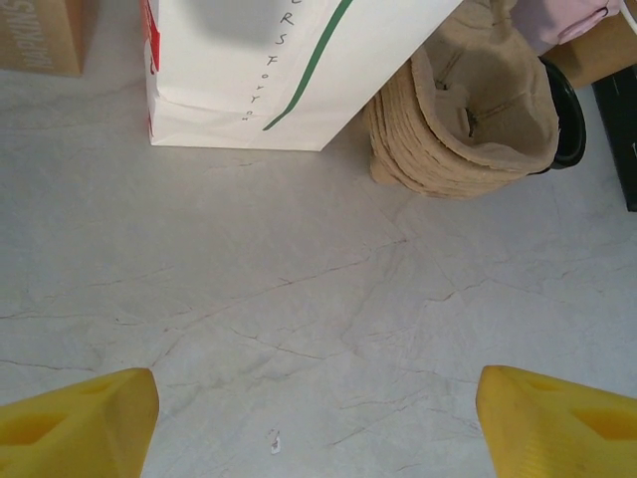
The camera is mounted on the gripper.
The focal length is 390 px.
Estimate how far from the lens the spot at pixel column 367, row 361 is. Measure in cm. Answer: Close to 25.3 cm.
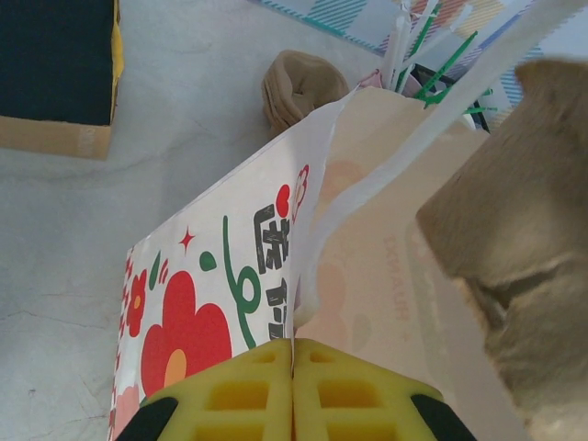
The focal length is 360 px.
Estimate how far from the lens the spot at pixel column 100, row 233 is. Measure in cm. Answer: Close to 32.9 cm.
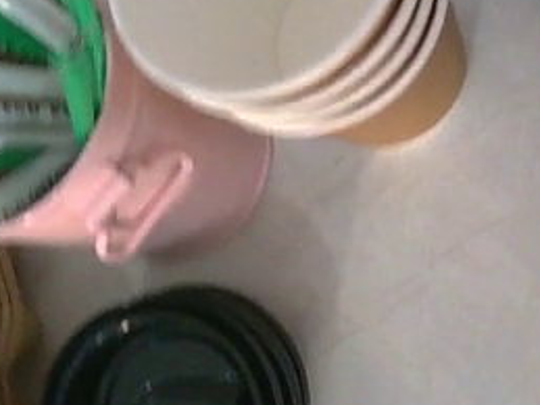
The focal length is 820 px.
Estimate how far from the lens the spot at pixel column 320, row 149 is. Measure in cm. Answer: Close to 34.3 cm.
